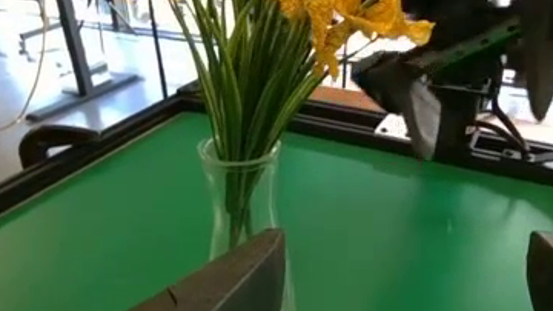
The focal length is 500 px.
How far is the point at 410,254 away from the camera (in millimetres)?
424

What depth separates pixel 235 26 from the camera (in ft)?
0.796

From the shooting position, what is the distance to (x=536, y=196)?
49.8 centimetres

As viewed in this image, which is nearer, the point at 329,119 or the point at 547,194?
the point at 547,194

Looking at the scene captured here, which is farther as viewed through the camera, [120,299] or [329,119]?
[329,119]

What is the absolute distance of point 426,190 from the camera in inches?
20.36

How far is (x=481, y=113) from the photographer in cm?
65.3

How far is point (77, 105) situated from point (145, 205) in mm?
2947

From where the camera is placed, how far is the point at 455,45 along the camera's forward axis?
0.325m

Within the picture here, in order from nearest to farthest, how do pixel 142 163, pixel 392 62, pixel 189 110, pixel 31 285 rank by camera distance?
1. pixel 392 62
2. pixel 31 285
3. pixel 142 163
4. pixel 189 110

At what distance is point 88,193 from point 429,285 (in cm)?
35.6

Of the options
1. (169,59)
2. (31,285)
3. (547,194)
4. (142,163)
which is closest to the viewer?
(31,285)

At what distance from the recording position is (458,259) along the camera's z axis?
16.38 inches

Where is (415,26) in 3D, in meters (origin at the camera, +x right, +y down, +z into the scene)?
(0.066, -0.061, 0.230)

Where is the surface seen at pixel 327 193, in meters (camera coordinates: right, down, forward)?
(0.055, 0.040, 0.523)

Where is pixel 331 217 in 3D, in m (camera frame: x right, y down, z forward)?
(0.054, 0.061, 0.482)

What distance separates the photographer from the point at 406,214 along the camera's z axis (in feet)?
1.578

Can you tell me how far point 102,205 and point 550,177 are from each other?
0.474 metres

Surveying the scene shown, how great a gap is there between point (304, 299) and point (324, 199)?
0.146 meters

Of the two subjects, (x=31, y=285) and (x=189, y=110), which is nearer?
(x=31, y=285)

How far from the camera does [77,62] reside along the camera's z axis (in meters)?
3.265

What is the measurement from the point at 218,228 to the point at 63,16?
10.216 ft
